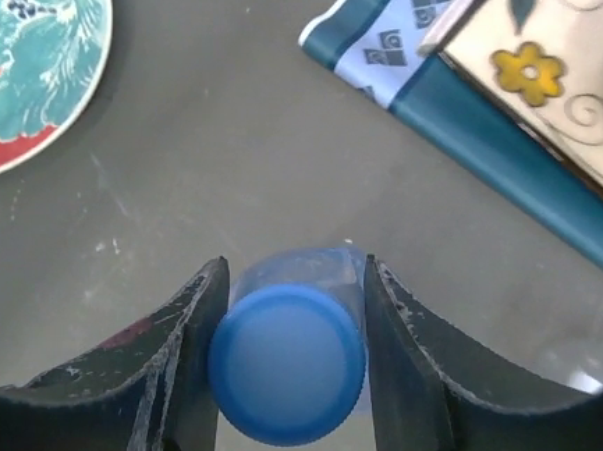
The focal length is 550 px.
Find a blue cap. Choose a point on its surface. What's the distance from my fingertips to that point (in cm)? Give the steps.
Where the fingertips would meet: at (299, 270), depth ~ 14.9 cm
Blue cap: at (287, 352), depth ~ 10.9 cm
Ahead = object depth - fingertip depth = 10.9 - 14.9 = -4.0 cm
Right of the fingertips ~ -0.1 cm
Down from the fingertips ~ 1.1 cm
Total distance = sqrt(ahead**2 + right**2 + down**2) = sqrt((-4.0)**2 + (-0.1)**2 + 1.1**2) = 4.1 cm
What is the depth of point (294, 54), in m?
0.386
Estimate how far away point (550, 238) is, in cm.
35.1
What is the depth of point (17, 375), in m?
0.354
